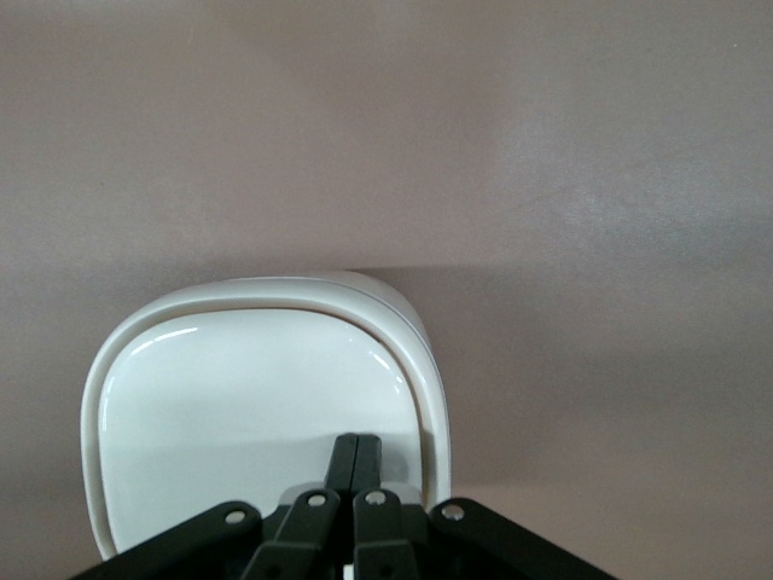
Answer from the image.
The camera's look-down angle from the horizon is 83°.
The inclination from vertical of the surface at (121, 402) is 87°.
